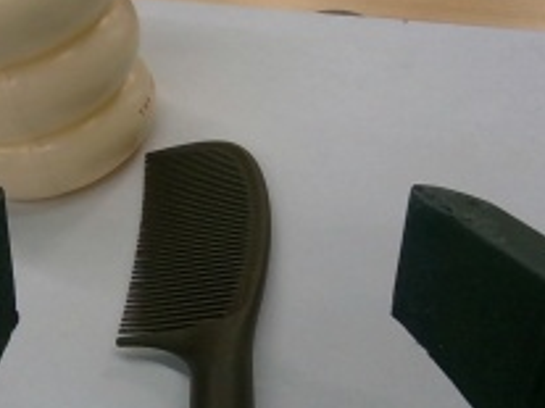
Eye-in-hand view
Operator: When you look at this picture and think about how far things are from the camera, which would you say is nearer, the spot at 472,230 or the spot at 98,246?
Robot: Closer: the spot at 472,230
Operator: What is the distance between the camera and the spot at 109,369?
Robot: Its depth is about 180mm.
Operator: Check whether the distance from the camera to the spot at 25,275 exceeds 480mm.
Robot: no
Operator: Estimate depth: the spot at 375,322.
Robot: Around 189mm.
Operator: Looking at this photo, what's the depth of the spot at 53,188?
Robot: That's 232mm.
